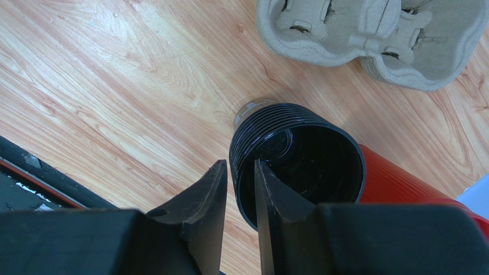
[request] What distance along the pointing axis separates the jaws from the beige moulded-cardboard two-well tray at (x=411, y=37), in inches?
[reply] 6.7 inches
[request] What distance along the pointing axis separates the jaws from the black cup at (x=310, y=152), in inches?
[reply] 1.9 inches
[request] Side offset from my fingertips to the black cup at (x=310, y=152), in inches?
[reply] right: 2.5 inches
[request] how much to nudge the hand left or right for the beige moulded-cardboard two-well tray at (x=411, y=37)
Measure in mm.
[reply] right: 185 millimetres
